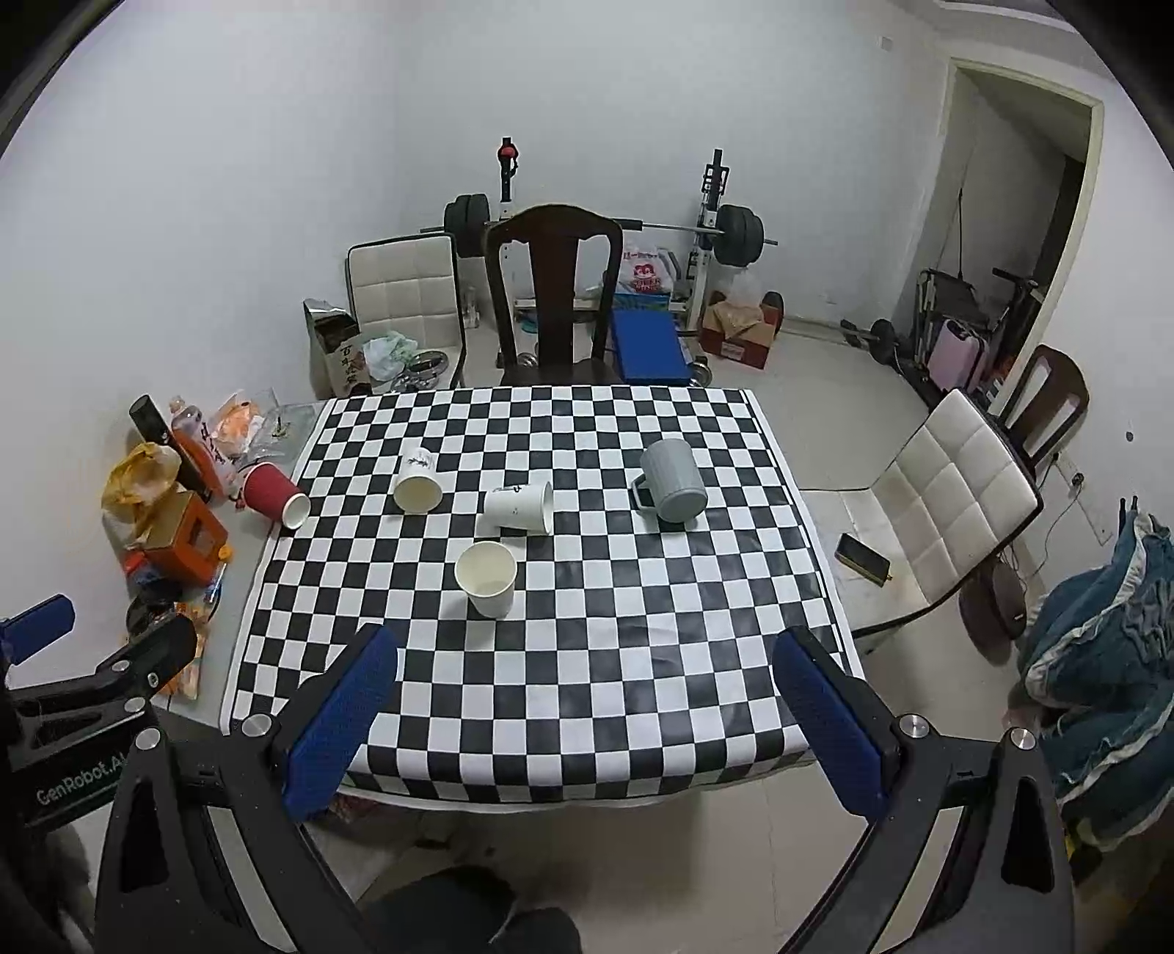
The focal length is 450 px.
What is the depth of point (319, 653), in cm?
50.0
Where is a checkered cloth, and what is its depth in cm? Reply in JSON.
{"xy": [621, 677], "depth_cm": 50.9}
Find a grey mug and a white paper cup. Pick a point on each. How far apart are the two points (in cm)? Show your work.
Grey mug: at (670, 478), depth ≈ 62.5 cm
White paper cup: at (486, 568), depth ≈ 51.1 cm
Difference in the image plane ≈ 25.6 cm
Depth difference = 62.5 − 51.1 = 11.4 cm
Straight-line distance = √(difference in the image plane² + depth difference²) = √(25.6² + 11.4²) = 28.0 cm
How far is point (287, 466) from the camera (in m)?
0.708
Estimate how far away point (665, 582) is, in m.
0.595
